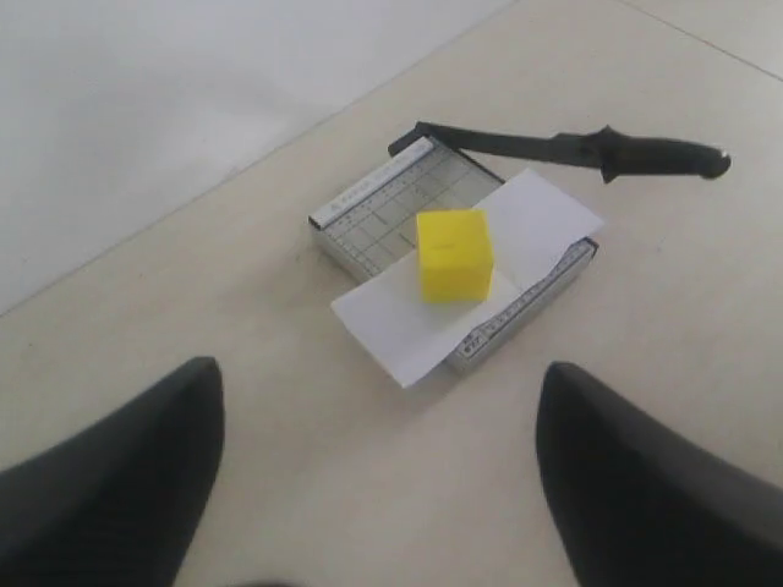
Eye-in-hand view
Input: Q: how far are the fingertips from the yellow cube @ (455, 247)?
1: 394mm
2: 1021mm
3: 634mm
4: 245mm
Output: 1
